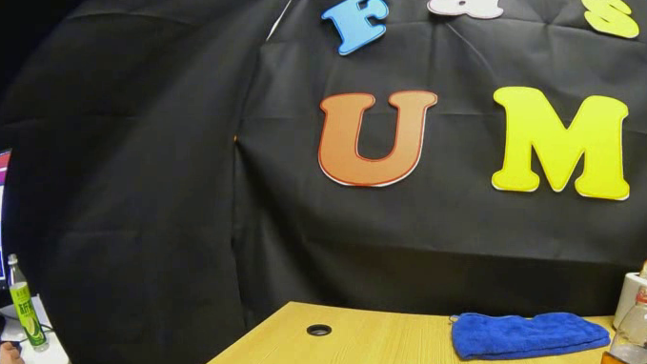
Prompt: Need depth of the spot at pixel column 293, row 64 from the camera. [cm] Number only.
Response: 92.0

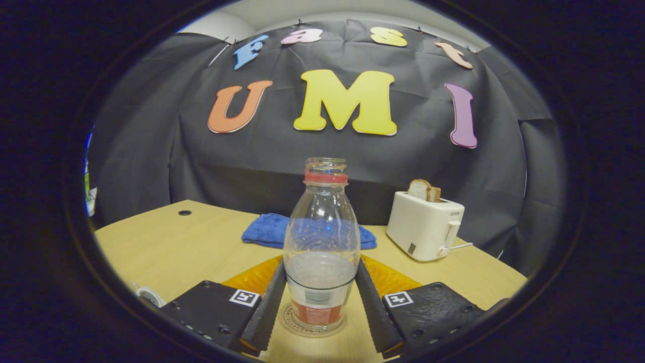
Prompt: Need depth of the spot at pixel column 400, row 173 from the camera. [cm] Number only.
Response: 51.1

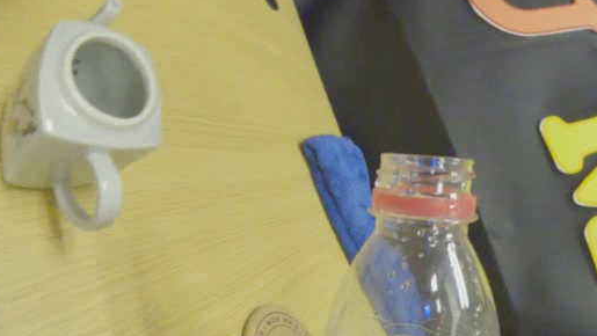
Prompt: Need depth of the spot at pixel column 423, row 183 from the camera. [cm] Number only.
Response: 10.1

